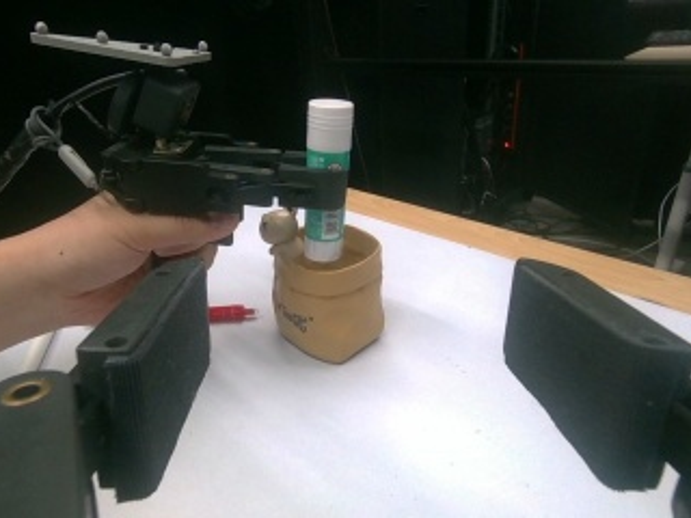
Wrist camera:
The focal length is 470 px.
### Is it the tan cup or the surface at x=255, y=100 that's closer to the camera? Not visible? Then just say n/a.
The tan cup is nearer.

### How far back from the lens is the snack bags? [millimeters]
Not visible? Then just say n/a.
n/a

